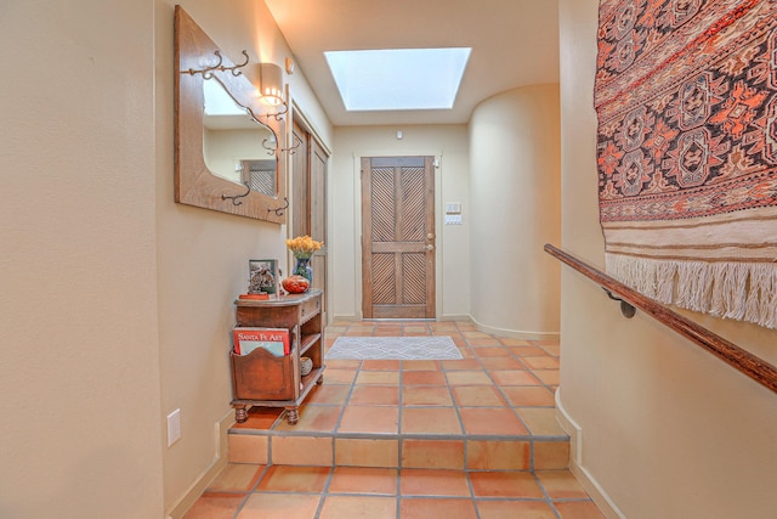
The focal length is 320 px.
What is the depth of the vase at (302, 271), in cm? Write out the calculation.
Endpoints: (310, 258), (310, 285)
Real span ≈ 17.1 cm
Apparent span = 285 − 258 = 27 px
Distance = focal length × real span / apparent span = 320 × 17.1 / 27 = 202.7 cm
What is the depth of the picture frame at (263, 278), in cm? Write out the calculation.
Endpoints: (266, 258), (266, 293)
Real span ≈ 18.7 cm
Apparent span = 293 − 258 = 35 px
Distance = focal length × real span / apparent span = 320 × 18.7 / 35 = 171.0 cm
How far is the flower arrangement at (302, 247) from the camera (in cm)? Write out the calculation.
Endpoints: (288, 249), (324, 244)
Real span ≈ 23.1 cm
Apparent span = √((324 − 288)² + (249 − 244)²) = 36 px
Distance = focal length × real span / apparent span = 320 × 23.1 / 36 = 205.3 cm
